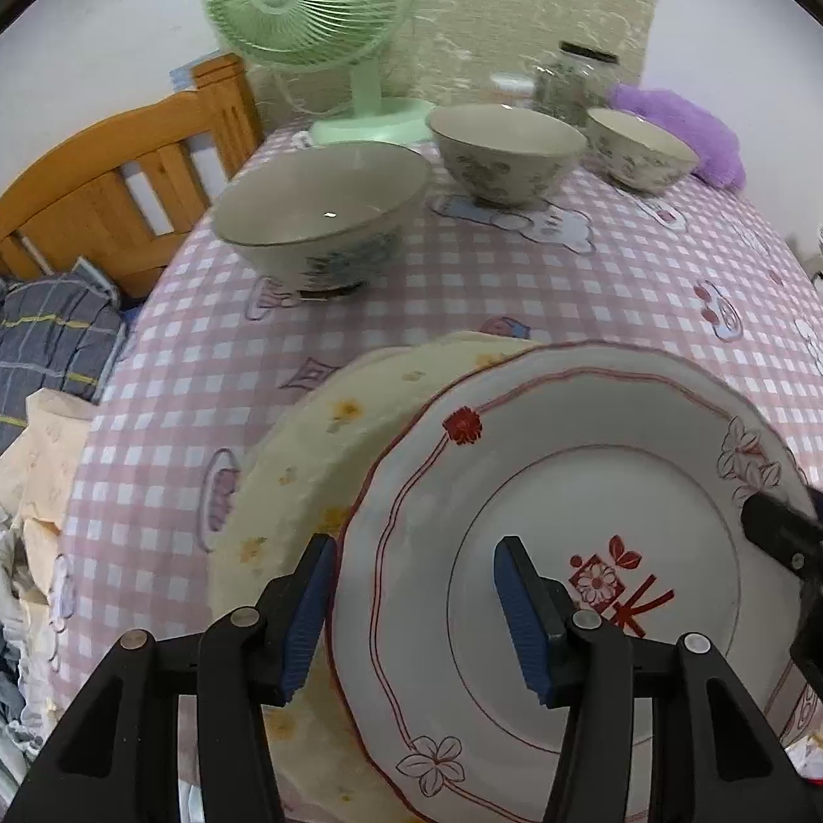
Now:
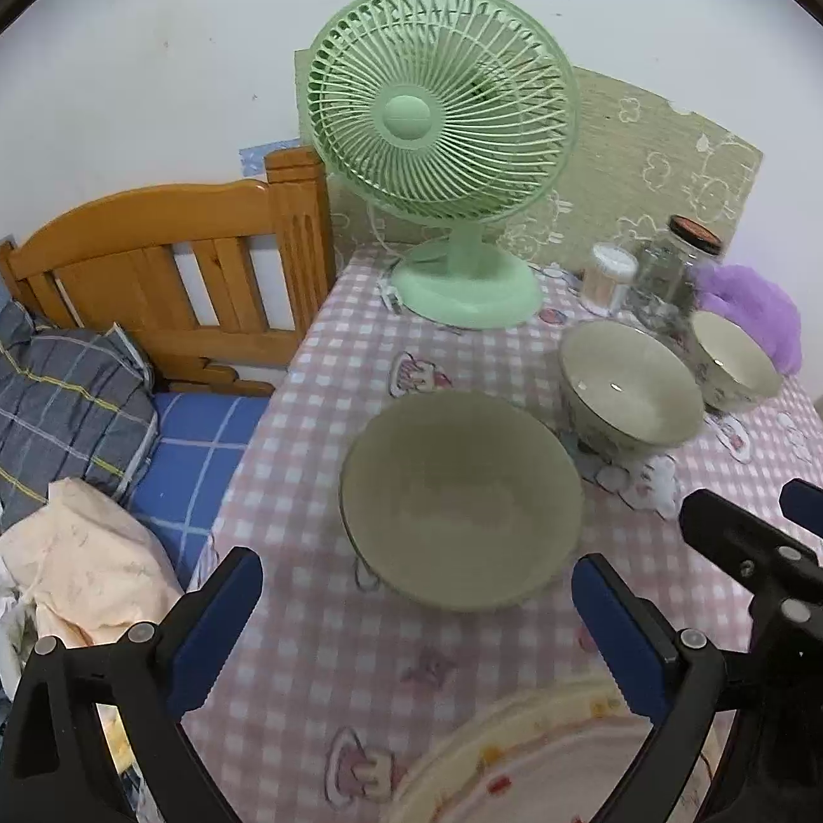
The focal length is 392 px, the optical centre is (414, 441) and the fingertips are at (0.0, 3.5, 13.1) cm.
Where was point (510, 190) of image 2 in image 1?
[373, 21]
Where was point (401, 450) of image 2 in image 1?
[272, 191]
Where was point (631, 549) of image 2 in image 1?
[536, 269]
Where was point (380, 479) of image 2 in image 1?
[253, 210]
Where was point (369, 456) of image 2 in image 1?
[240, 198]
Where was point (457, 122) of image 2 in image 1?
out of view
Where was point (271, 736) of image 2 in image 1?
[155, 476]
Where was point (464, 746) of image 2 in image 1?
[310, 403]
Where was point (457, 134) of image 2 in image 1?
out of view
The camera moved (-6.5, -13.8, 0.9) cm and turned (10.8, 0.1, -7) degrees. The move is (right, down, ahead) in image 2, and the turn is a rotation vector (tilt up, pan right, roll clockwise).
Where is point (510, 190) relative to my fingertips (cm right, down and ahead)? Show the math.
Match in image 1: (373, 21)
Lens distortion: too large to triangulate
Depth by eye ≈ 23.5 cm
Right of the camera ≈ 7.0 cm
Down from the camera ≈ -18.2 cm
Offset = (right, down, depth) - fingertips = (7.0, -18.2, 23.5) - (0.0, 3.5, 13.1) = (7.0, -21.7, 10.4) cm
Between the fingers? no
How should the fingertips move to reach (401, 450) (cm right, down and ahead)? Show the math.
Match in image 1: (272, 191)
Lens distortion: too large to triangulate
Depth by eye ≈ 22.4 cm
Right of the camera = (x - centre x) * depth / focal length = (401 - 414) * 22.4 / 392 = -0.7 cm
Down from the camera = (y - centre y) * depth / focal length = (450 - 441) * 22.4 / 392 = 0.5 cm
Offset = (right, down, depth) - fingertips = (-0.7, 0.5, 22.4) - (0.0, 3.5, 13.1) = (-0.7, -3.0, 9.3) cm
Between the fingers? no
